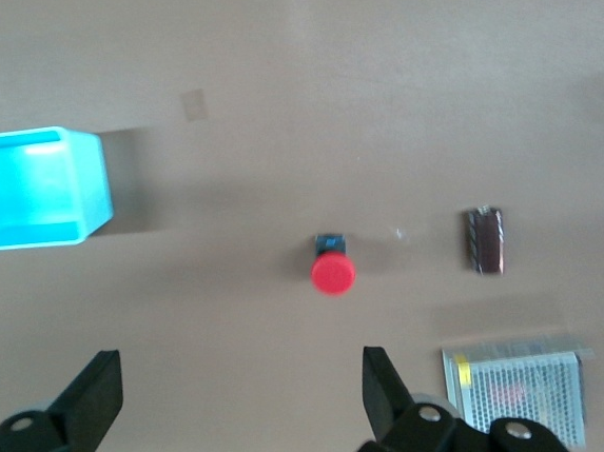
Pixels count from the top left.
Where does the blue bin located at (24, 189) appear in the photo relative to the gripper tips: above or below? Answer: Above
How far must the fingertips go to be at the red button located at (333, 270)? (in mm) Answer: About 207 millimetres
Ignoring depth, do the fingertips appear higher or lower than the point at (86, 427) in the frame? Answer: Higher
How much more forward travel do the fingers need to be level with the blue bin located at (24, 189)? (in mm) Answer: About 294 millimetres
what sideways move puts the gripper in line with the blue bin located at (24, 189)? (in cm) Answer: Left: 26.4 centimetres
